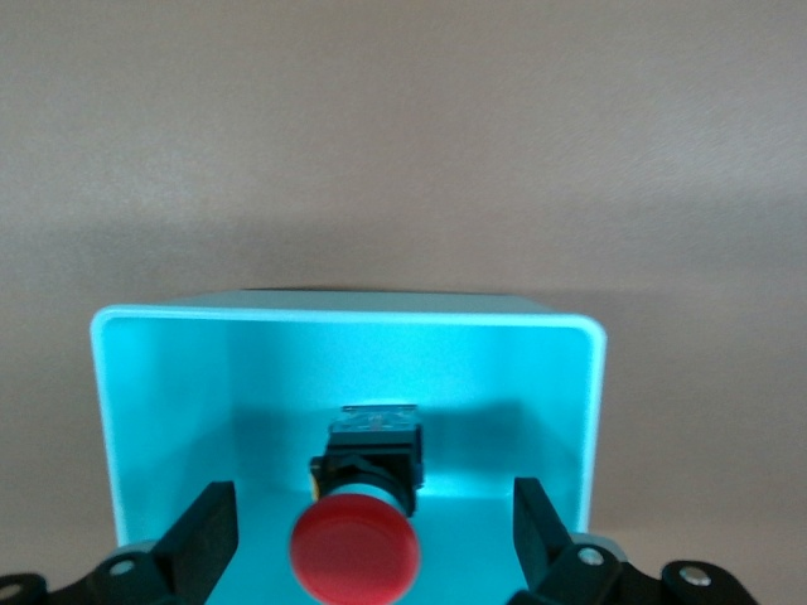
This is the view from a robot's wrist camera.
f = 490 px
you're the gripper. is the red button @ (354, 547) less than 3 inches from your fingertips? Yes
